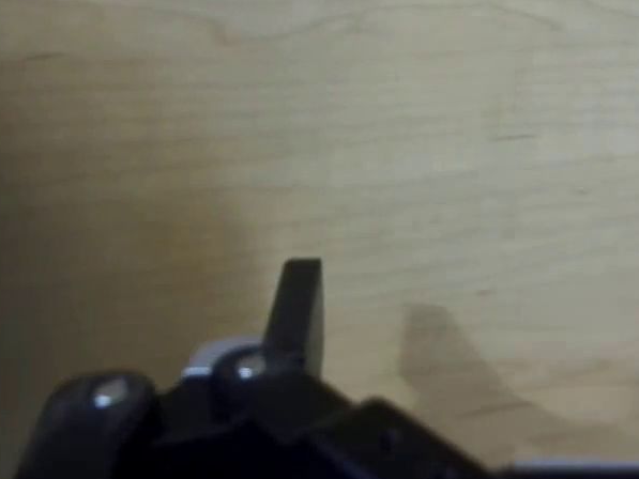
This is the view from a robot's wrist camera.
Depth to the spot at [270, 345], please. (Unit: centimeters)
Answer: Around 13 centimeters
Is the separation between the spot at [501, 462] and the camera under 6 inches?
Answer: No
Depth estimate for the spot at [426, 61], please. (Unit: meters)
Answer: Around 0.20 meters
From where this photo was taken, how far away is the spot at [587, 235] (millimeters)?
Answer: Around 217 millimeters
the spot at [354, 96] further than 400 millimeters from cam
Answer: No
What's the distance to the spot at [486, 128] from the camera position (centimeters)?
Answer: Around 21 centimeters
